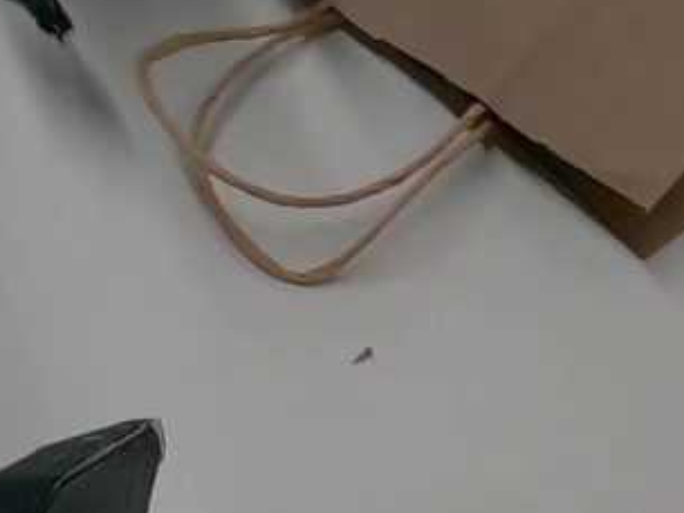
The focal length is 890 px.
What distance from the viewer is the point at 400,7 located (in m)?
0.302

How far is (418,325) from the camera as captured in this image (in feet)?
0.773

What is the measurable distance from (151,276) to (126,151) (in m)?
0.048

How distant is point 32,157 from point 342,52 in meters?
0.106

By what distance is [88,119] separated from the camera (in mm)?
280

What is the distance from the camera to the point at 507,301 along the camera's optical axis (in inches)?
9.48

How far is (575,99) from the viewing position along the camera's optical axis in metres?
0.263

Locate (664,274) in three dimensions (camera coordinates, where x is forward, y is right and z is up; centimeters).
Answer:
(24.6, 9.1, -0.5)

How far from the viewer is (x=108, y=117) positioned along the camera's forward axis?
0.281 m

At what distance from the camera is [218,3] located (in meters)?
0.315

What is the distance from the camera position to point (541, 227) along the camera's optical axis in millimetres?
256

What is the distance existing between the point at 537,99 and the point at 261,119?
0.085 meters

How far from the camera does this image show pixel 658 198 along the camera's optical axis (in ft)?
0.791

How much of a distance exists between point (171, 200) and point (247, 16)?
8.4 centimetres

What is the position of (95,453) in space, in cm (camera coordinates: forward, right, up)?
(8.5, -2.4, -1.9)

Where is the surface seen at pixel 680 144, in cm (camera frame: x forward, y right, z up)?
(24.3, 9.3, 3.1)

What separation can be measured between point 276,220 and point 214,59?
2.89 inches

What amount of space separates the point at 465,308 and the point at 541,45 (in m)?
0.090
